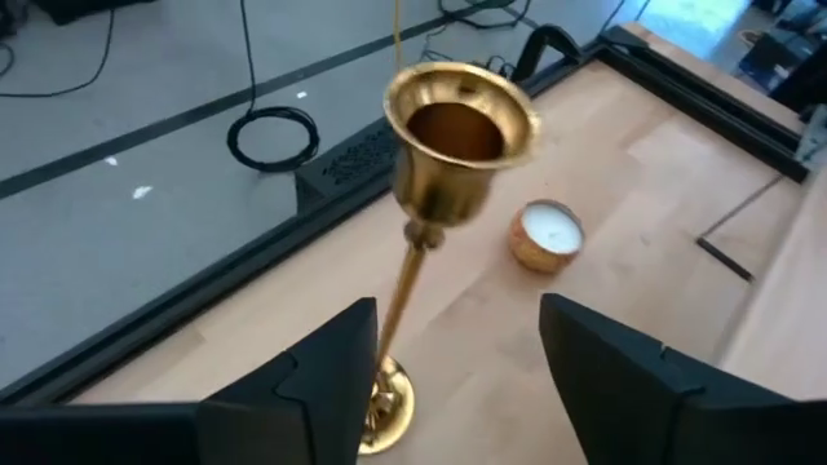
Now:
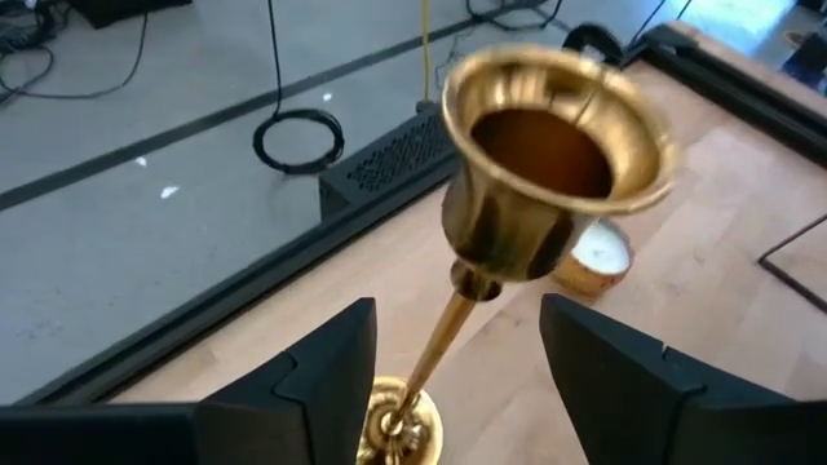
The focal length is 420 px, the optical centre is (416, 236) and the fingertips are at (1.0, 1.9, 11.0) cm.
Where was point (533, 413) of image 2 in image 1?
[495, 382]
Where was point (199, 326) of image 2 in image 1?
[183, 311]
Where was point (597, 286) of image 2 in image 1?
[554, 265]
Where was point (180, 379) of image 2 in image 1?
[167, 360]
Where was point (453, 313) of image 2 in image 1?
[408, 268]
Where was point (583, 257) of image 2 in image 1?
[540, 239]
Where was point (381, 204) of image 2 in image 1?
[355, 195]
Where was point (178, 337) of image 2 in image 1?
[166, 321]
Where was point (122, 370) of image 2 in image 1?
[110, 353]
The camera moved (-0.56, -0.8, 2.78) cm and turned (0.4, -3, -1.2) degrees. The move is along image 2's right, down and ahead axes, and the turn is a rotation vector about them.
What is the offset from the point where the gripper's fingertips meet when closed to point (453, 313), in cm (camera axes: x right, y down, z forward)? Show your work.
Match in image 1: (408, 268)
Lens distortion: small
Corrected for the turn = (408, 268) rotated by (-0.4, 3, 1.2) degrees = (429, 271)
Disparity in y = 271 − 313 = -42 px
Pixels from centre = 271 − 236 = 35 px
Depth = (focal length × move down − pixels from centre × move ahead) / disparity = (420 × (-0.8) − 35 × 2.78) / (-42) = (-336 − 97.3) / (-42) = -433.3 / (-42) = 10.3 cm
Right of the camera = (x − centre x) × depth / focal length = (453 − 416) × 10.3 / 420 = 0.9 cm
Down from the camera = (y − centre y) × depth / focal length = (313 − 236) × 10.3 / 420 = 1.9 cm
Offset = (right, down, depth) − fingertips = (0.9, 1.9, 10.3) − (1.0, 1.9, 11.0) = (-0.1, 0.0, -0.7) cm
Between the fingers? yes
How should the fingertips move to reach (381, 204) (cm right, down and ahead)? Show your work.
Match in image 1: (355, 195)
Lens distortion: small
Corrected for the turn = (355, 195) rotated by (-0.4, 3, 1.2) degrees = (378, 197)
Disparity in y = 197 − 204 = -7 px, too small to triangulate
Depth ≈ 33.1 cm
Right of the camera = (x − centre x) × depth / focal length = (381 − 416) × 33.1 / 420 = -2.8 cm
Down from the camera = (y − centre y) × depth / focal length = (204 − 236) × 33.1 / 420 = -2.5 cm
Offset = (right, down, depth) − fingertips = (-2.8, -2.5, 33.1) − (1.0, 1.9, 11.0) = (-3.8, -4.4, 22.1) cm
Between the fingers? no
